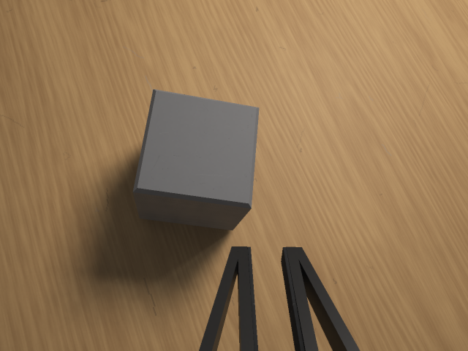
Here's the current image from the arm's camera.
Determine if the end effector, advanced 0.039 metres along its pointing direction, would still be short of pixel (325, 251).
Yep.
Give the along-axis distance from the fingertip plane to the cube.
0.060 metres.
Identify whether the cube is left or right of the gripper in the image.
Left.
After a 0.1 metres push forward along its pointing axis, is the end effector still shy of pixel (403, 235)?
Nope.
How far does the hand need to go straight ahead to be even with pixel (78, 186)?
0.082 metres.
